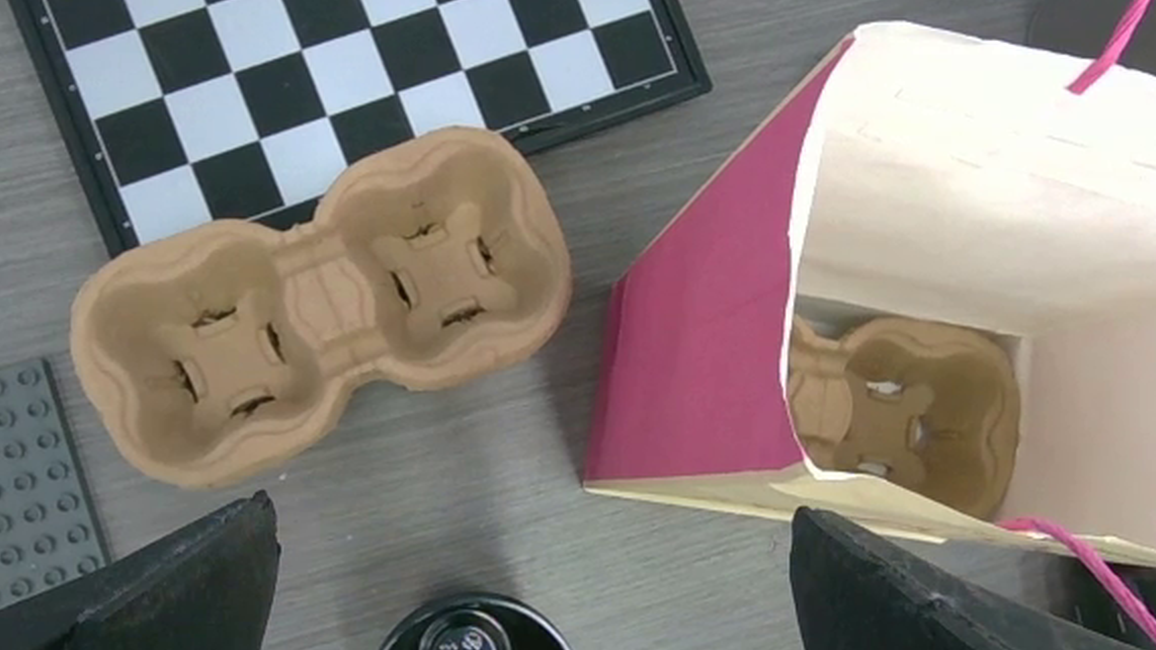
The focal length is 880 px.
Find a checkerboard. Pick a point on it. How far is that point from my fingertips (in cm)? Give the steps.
Where the fingertips would meet: pixel (531, 522), depth: about 14.9 cm
Checkerboard: pixel (258, 51), depth: about 43.3 cm
Forward = object depth - fingertip depth = 43.3 - 14.9 = 28.4 cm
Right of the fingertips: about -14.1 cm
Down from the fingertips: about -19.9 cm
Straight-line distance = sqrt(forward^2 + right^2 + down^2) = sqrt(28.4^2 + (-14.1)^2 + (-19.9)^2) = 37.4 cm
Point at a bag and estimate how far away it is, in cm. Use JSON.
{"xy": [1150, 233], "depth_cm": 29.2}
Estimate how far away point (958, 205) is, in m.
0.296
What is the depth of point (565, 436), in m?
0.466
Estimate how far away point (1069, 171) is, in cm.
25.8
